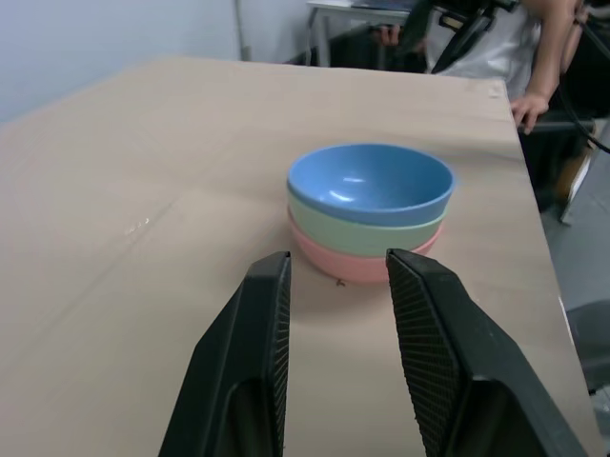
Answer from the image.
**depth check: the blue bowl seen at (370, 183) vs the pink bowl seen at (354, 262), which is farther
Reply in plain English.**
That would be the blue bowl.

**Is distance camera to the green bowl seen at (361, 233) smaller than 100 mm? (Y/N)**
N.

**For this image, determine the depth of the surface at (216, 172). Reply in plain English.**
472 mm.

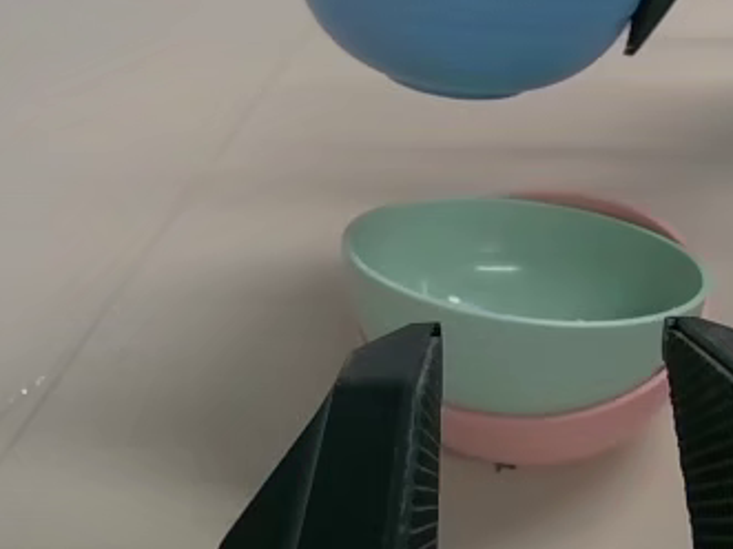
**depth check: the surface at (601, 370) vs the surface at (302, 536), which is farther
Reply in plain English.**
That would be the surface at (601, 370).

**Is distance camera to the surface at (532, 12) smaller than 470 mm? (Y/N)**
Y.

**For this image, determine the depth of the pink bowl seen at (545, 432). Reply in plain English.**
271 mm.

